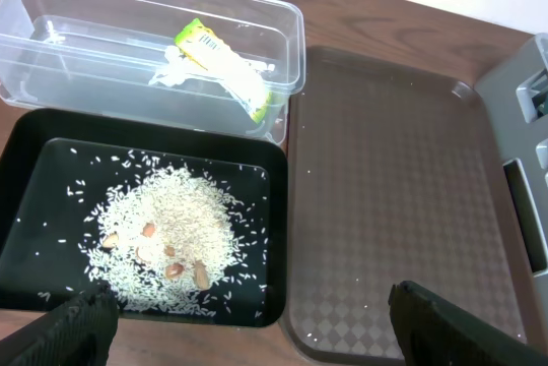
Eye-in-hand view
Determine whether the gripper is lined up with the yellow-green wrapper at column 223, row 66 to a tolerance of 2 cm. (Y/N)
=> N.
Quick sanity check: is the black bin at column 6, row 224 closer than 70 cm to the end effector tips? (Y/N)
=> Y.
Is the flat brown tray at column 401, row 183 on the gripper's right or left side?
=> right
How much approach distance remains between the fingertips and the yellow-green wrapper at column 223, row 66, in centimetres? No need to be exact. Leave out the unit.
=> 33
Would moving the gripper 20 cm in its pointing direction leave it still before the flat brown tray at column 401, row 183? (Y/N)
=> Y.
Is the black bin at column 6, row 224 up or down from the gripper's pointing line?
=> down
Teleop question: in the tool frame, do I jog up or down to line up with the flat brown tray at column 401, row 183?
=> down
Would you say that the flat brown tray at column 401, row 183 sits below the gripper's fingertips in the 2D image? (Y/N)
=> N.
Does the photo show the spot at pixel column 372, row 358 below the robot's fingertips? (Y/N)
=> Y.
